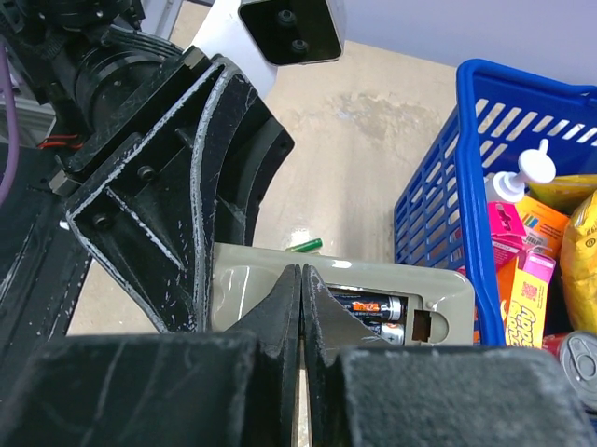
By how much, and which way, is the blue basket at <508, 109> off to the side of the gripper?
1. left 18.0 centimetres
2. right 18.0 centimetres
2. right 18.0 centimetres
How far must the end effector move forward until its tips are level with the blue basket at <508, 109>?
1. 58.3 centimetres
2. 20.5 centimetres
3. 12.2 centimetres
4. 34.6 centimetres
2. 20.5 centimetres
